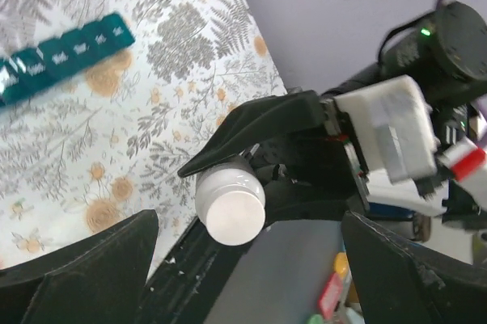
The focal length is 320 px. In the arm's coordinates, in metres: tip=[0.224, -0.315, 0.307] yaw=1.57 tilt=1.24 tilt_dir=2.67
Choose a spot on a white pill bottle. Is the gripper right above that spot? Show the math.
White pill bottle: at (229, 201)
Where the gripper would land: (26, 217)
Error right in the picture: about 0.031 m
Error up in the picture: about 0.011 m
Picture right, in the arm's axes = (cos(yaw), sin(yaw)) = (cos(1.57), sin(1.57)) = (0.001, 1.000)
Picture up, in the arm's axes = (-sin(yaw), cos(yaw)) = (-1.000, 0.001)
Move = error right * picture right + error up * picture up = 0.031 * (0.001, 1.000) + 0.011 * (-1.000, 0.001) = (-0.011, 0.031) m
New position = tip + move = (0.224, -0.315) + (-0.011, 0.031) = (0.213, -0.284) m
Length of the move = sqrt((-0.011)^2 + 0.031^2) = 0.033 m
Lined up (within 0.02 m)? 0.033 >= 0.02, so no
